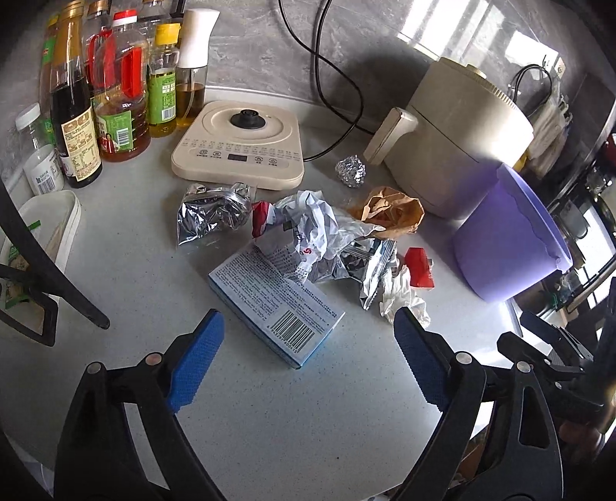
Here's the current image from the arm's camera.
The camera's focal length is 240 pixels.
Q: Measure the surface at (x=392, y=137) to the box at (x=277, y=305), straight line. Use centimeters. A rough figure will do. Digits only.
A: 30
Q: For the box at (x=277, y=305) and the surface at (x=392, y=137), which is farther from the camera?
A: surface at (x=392, y=137)
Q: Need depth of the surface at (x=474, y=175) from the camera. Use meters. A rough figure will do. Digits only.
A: 0.29
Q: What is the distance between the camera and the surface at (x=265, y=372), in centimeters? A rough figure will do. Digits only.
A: 17
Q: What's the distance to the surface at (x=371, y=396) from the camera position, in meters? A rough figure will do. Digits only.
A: 0.18
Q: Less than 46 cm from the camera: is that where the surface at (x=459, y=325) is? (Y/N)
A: Y
